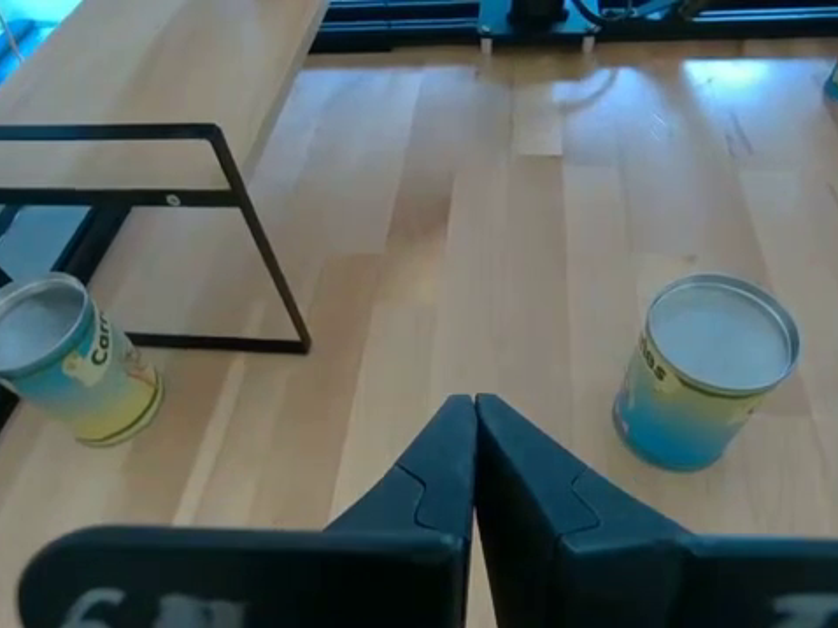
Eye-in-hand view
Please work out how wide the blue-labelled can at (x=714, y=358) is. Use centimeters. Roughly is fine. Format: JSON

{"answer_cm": 6}

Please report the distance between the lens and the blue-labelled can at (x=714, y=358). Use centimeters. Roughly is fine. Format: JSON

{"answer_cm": 26}

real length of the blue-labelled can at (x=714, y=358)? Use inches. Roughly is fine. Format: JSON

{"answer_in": 4}

